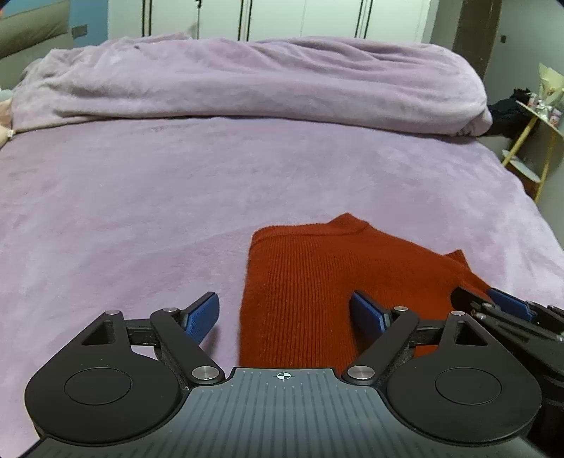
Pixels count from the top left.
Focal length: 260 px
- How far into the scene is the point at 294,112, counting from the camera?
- 43.0 centimeters
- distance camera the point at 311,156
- 34.3 centimeters
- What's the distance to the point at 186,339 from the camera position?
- 7.7 centimeters
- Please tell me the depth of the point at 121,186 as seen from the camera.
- 27.1 centimeters
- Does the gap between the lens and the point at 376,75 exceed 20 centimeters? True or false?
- true
